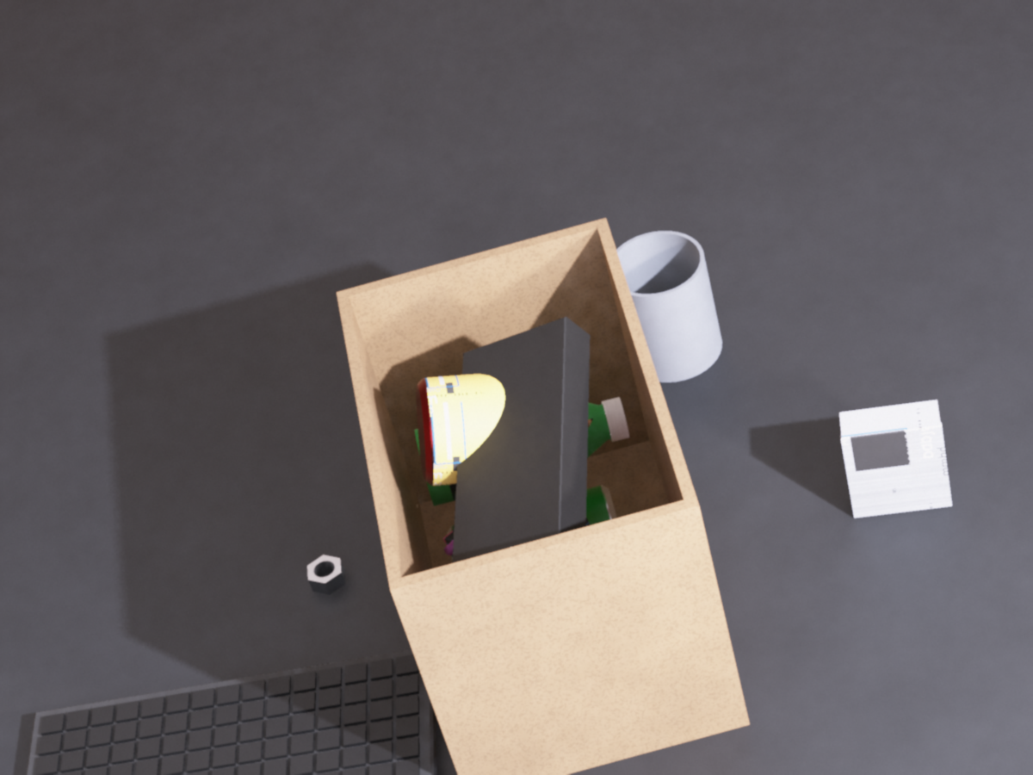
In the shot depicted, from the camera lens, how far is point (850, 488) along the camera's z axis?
1772 mm

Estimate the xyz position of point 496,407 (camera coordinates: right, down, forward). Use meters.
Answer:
(-0.014, 0.014, 1.657)

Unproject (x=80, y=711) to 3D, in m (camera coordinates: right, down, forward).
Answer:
(-0.319, 0.237, 1.793)

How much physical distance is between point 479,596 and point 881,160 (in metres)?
0.705

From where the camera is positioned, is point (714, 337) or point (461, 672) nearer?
point (461, 672)

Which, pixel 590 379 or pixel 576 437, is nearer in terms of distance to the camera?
pixel 576 437

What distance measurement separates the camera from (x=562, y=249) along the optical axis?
5.756ft

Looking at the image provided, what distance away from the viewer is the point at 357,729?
1.725 meters

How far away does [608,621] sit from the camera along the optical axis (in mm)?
1585

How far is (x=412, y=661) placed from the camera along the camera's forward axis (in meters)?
1.760

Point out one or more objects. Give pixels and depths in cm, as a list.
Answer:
- box (528, 443): 162.8 cm
- nut (329, 580): 184.1 cm

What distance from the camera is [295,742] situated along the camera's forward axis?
1728 mm

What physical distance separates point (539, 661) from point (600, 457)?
320mm

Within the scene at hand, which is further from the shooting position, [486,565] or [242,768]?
[242,768]

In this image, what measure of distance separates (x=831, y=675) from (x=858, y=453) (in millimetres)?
163

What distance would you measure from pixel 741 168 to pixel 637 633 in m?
0.633

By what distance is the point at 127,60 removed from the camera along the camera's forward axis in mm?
2437

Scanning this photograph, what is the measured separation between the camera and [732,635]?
173.7 centimetres
